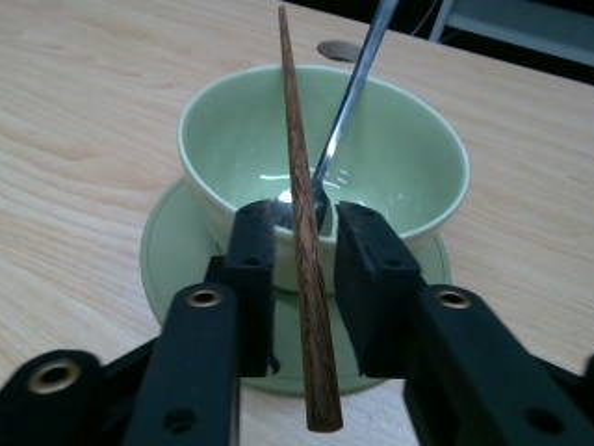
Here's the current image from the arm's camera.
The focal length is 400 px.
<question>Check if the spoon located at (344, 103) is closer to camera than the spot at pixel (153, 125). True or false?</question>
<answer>true</answer>
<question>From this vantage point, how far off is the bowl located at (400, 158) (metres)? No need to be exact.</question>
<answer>0.21 m</answer>
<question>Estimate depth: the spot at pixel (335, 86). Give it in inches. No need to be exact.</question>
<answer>9 in</answer>
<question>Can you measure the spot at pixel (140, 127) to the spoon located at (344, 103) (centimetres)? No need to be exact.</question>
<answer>15 cm</answer>
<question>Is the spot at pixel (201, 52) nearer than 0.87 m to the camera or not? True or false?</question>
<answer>true</answer>
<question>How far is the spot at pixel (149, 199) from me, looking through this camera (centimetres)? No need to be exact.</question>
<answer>23 cm</answer>
